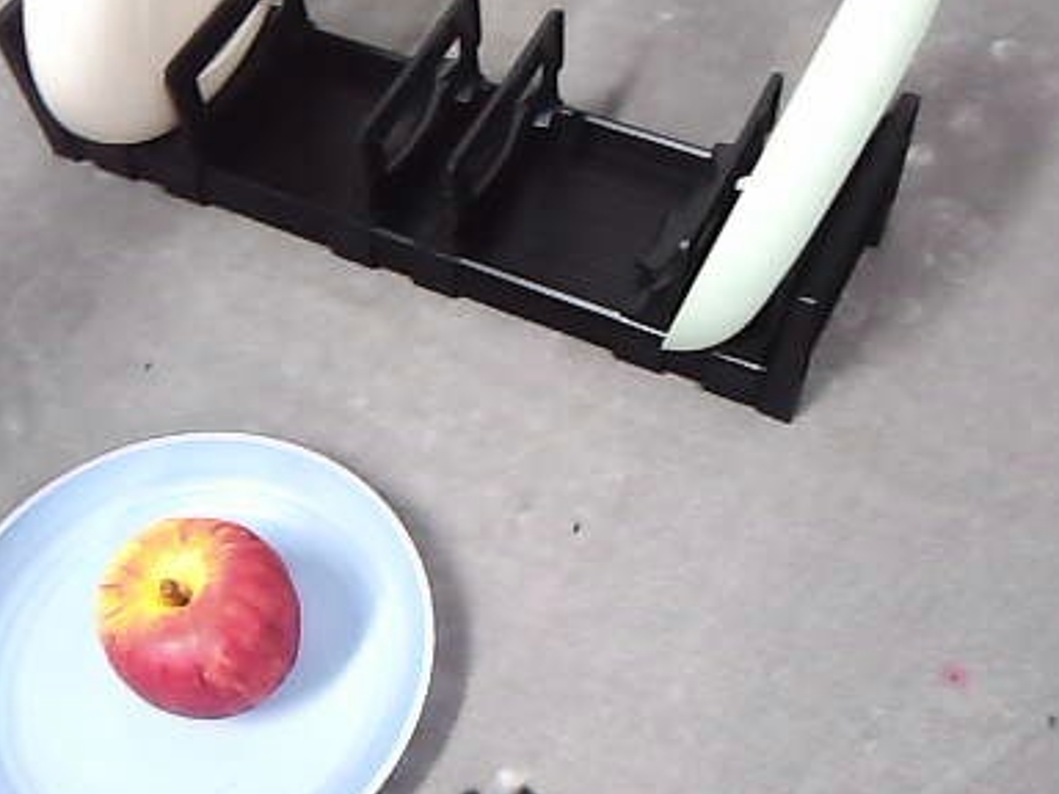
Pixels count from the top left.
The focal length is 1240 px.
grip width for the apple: 3 inches
